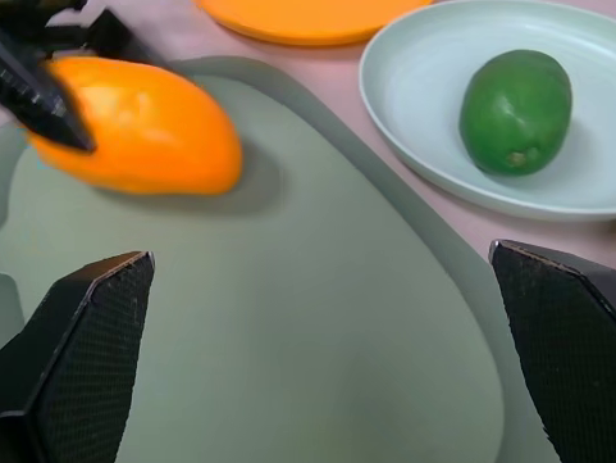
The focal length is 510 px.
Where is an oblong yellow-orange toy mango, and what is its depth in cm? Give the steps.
Position in the image: (164, 137)
Edge pixels: (128, 191), (148, 66)
Apparent span = √((148 - 128)² + (191 - 66)²) = 127 px
True span ≈ 6.1 cm
Depth = focal length × true span / apparent span = 510 × 6.1 / 127 = 24.5 cm
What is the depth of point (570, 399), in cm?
7.4
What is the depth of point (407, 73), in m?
0.324
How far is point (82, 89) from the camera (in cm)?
22.7
